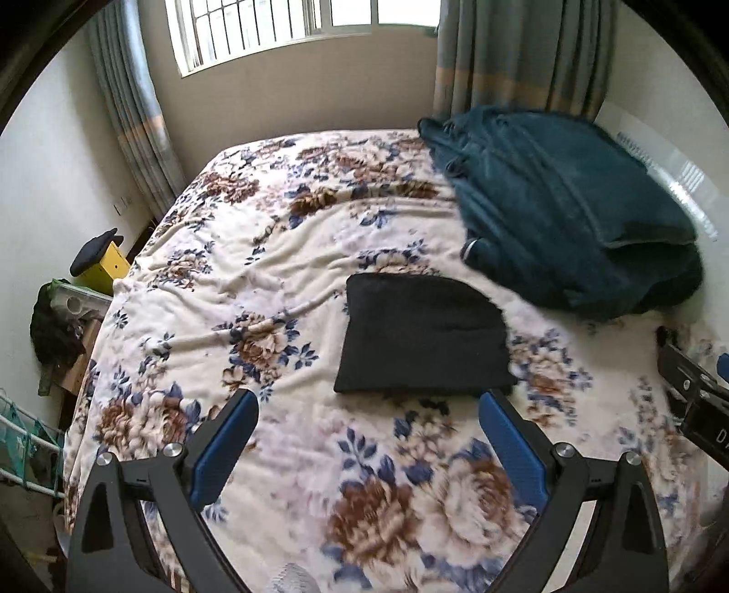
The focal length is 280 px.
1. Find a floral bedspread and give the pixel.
(274,256)
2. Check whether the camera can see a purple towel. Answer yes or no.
No.
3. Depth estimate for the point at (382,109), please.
43.2 inches.
